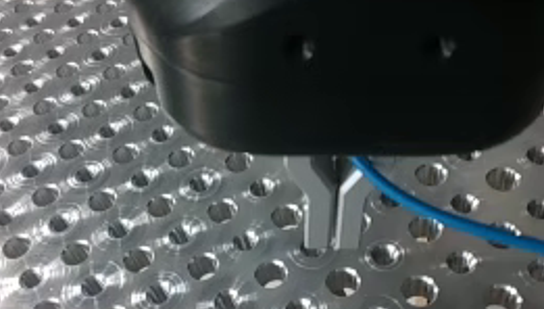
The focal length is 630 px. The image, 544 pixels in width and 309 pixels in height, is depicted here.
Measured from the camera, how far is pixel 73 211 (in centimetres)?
20.2

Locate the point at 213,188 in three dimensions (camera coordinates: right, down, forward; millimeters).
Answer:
(-18, 11, 199)

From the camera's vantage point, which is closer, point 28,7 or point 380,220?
point 380,220

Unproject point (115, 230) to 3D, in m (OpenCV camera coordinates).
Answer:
(-0.048, 0.023, 0.194)

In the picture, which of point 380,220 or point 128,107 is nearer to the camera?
point 380,220

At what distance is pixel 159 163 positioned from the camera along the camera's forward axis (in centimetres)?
21.0

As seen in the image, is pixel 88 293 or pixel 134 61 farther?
pixel 134 61

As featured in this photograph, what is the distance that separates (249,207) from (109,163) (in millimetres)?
54

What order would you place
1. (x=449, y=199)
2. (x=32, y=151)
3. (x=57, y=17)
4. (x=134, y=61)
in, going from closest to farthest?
(x=449, y=199), (x=32, y=151), (x=134, y=61), (x=57, y=17)

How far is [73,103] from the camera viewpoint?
0.237 m

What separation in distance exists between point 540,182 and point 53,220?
0.485ft

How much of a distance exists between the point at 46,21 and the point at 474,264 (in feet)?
0.670

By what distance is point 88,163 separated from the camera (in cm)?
21.5

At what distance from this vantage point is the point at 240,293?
0.171 meters

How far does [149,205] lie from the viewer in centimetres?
19.9

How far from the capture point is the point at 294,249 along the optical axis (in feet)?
0.584

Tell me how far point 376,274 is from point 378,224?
0.017m

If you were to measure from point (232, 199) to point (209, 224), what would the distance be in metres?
0.011

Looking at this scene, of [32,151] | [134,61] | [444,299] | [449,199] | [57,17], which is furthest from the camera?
[57,17]

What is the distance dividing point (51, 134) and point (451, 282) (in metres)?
0.147

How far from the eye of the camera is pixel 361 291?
0.166m

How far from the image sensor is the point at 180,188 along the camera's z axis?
0.201 metres

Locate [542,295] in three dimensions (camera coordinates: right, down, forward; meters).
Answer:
(0.068, 0.035, 0.157)
